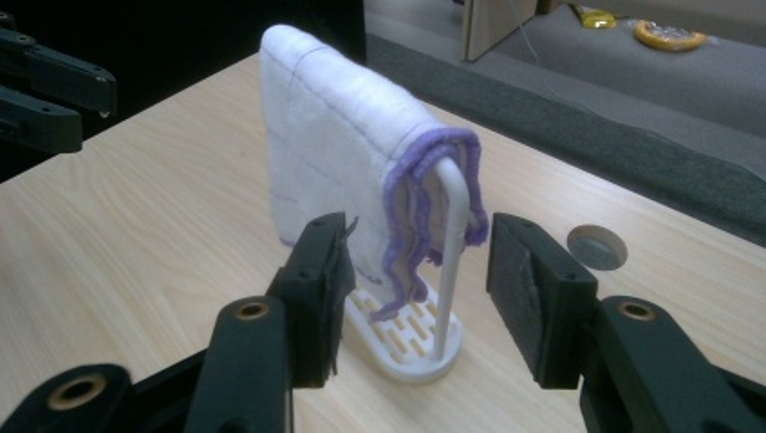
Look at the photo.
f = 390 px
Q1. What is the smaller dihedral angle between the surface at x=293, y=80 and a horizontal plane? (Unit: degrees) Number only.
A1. 55

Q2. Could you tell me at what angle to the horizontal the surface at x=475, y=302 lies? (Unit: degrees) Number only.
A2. 0

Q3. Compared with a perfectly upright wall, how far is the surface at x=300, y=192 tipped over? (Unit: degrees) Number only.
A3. 13

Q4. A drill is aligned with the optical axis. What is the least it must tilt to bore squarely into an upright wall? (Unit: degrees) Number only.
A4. 50

